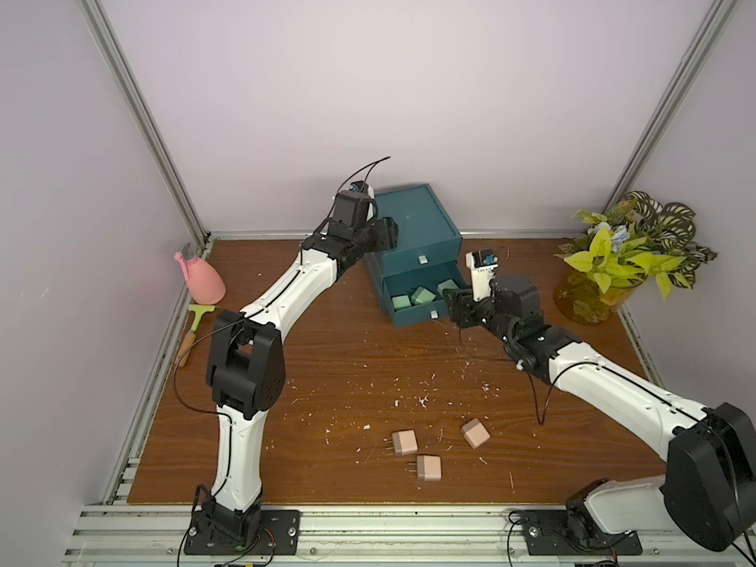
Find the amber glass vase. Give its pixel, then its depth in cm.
(598, 286), 80.0 cm
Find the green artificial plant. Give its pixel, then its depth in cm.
(637, 237), 86.9 cm
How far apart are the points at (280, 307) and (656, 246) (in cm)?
81.5
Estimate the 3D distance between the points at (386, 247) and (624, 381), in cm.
47.7
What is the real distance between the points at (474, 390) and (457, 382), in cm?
4.1
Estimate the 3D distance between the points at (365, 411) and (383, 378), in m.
0.087
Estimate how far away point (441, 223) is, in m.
0.960
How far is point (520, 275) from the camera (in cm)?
66.9
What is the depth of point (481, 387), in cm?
92.9
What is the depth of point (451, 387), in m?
0.930
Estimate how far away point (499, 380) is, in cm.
94.5
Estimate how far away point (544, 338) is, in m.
0.625
